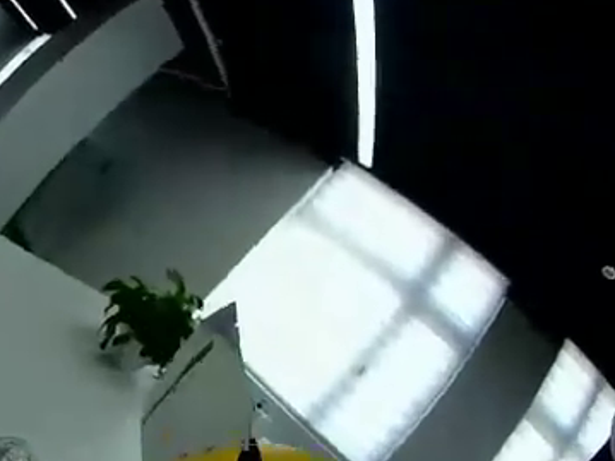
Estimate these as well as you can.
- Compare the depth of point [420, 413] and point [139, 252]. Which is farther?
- point [139, 252]
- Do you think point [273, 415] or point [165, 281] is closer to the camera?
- point [273, 415]
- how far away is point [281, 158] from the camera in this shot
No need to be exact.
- 3.1m
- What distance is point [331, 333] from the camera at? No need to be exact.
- 2.5m
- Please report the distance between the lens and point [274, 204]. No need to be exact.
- 2.9m
